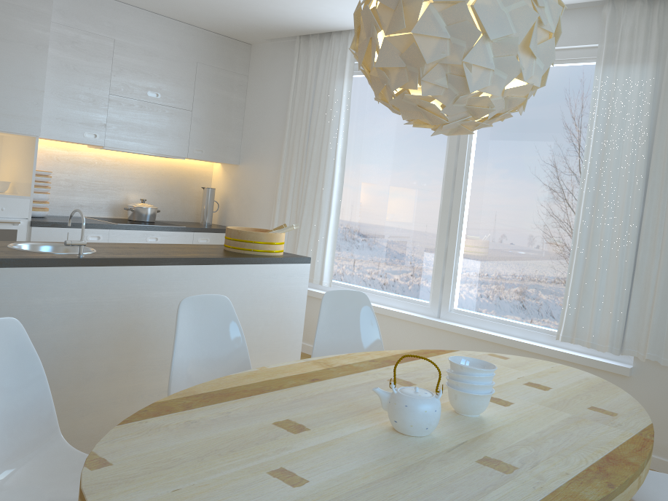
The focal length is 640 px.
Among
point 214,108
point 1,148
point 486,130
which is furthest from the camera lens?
point 214,108

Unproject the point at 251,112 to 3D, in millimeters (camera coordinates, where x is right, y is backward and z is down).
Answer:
(-777, -6019, -1303)

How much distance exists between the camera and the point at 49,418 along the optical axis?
203 centimetres

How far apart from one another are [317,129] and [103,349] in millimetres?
2857

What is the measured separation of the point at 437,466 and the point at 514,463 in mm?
221

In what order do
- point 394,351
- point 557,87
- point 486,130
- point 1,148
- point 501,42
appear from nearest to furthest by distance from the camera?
point 501,42 → point 394,351 → point 557,87 → point 486,130 → point 1,148

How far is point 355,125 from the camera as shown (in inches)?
209

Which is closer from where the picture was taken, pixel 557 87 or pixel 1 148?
pixel 557 87

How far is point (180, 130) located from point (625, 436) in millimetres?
4518

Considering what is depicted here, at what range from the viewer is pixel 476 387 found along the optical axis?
197 cm

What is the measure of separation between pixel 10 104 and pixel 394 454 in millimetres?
3841

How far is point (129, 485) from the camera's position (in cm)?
134

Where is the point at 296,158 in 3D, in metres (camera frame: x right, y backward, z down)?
(-0.33, -5.54, -0.80)

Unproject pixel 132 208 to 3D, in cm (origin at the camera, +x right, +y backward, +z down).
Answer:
(-174, -555, -36)

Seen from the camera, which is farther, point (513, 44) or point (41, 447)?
point (41, 447)

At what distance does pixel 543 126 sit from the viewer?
426 centimetres

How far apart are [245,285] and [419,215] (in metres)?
1.72

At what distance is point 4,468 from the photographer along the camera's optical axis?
184 cm

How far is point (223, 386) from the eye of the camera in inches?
80.4

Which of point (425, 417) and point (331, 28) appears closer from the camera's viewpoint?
point (425, 417)

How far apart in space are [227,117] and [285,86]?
0.64 m

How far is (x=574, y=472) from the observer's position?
1.66 m

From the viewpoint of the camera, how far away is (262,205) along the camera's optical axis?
5.91m
